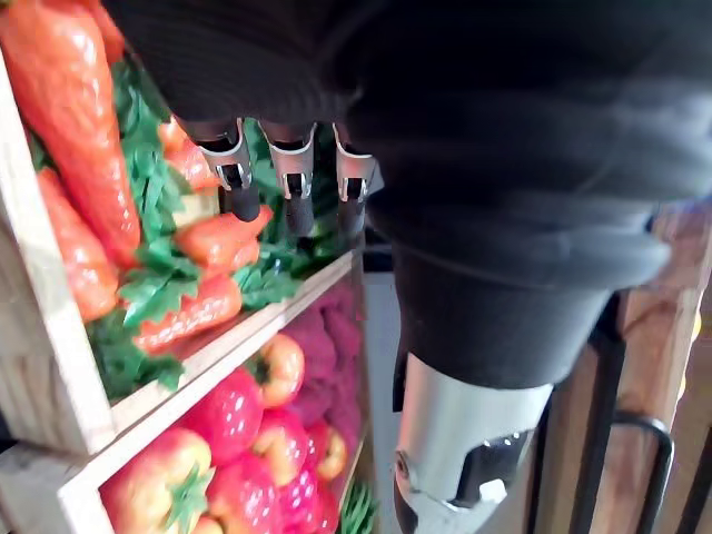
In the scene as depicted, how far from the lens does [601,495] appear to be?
0.455m

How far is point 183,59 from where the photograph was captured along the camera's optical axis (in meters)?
0.069

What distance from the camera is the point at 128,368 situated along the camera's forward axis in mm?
184

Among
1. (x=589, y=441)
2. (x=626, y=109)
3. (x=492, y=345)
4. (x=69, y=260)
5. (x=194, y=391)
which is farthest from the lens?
(x=589, y=441)

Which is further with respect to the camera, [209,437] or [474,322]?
[209,437]

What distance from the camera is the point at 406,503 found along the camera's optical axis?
0.300 feet

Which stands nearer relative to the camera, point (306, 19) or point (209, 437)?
point (306, 19)

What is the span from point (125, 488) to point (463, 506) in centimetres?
17.6

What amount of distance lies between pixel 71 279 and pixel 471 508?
0.187 metres

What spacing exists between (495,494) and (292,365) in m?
0.266

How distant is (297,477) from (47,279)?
0.295 m

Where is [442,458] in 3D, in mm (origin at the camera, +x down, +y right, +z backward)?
(43, 19, -80)

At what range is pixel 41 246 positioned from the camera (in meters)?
0.137

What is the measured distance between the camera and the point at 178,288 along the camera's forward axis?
0.694 ft

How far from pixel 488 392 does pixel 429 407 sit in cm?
1.4

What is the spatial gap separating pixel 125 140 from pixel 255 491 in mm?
263

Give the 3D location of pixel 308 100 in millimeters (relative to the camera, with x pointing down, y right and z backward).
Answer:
(-38, -12, -72)

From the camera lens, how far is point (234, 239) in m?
0.250

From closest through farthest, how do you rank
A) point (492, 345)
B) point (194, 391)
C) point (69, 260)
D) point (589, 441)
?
point (492, 345)
point (69, 260)
point (194, 391)
point (589, 441)

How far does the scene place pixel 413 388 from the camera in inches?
3.03

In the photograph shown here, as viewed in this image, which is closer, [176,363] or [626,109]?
[626,109]

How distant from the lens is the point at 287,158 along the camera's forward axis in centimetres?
15.2

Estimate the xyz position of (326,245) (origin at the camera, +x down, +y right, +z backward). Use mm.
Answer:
(-41, -48, -430)
